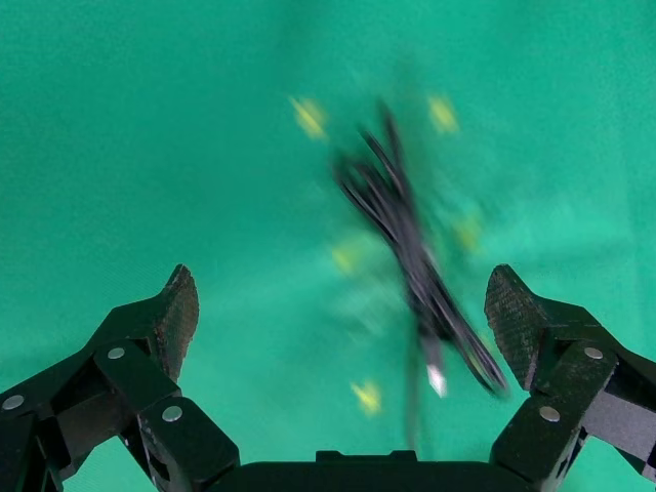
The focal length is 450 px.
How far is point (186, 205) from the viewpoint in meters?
0.204

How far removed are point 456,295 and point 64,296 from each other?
18.6 cm

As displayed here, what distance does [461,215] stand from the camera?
22.7 centimetres

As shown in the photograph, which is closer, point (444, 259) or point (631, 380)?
point (631, 380)

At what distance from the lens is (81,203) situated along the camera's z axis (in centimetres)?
19.5

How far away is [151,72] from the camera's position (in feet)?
0.651

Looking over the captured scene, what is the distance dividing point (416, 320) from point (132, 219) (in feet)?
0.473

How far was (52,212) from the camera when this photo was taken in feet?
0.632

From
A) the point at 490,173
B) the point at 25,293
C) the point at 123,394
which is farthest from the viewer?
the point at 490,173

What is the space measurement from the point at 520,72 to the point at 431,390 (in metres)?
0.167

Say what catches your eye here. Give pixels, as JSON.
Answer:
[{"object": "black bundled cord", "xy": [411, 260]}]

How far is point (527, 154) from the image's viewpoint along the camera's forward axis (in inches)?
9.12

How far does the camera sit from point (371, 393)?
0.223 meters

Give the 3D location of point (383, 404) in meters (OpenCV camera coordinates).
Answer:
(0.028, 0.080, 0.225)

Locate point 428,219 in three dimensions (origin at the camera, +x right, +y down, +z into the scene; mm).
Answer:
(50, -13, 224)

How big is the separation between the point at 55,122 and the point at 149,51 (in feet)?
0.170

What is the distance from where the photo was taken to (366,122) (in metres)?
0.217

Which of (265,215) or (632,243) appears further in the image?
(632,243)
